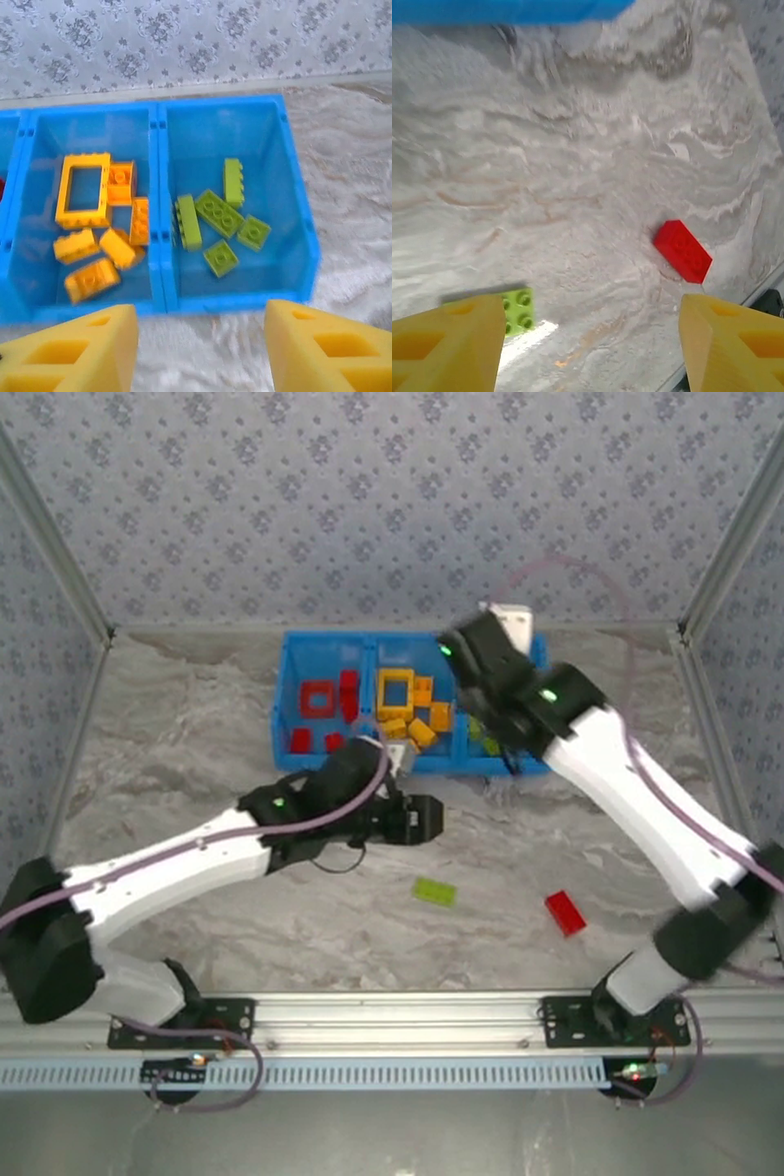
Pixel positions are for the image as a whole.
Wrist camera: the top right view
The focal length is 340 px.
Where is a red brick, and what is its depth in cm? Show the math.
Location: (682, 250)
Endpoints: (660, 226), (705, 277)
Size in pixels = sqrt((705 - 660)^2 + (277 - 226)^2) = 68 px
Physical size ≈ 7.0 cm
Distance = focal length * physical size / size in pixels = 340 * 7.0 / 68 = 35.0 cm
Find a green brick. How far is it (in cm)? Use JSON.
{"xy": [519, 309], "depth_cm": 24.7}
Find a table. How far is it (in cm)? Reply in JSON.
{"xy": [523, 169], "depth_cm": 27.5}
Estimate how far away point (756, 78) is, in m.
0.51
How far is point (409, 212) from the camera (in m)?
0.22
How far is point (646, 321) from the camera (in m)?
0.32
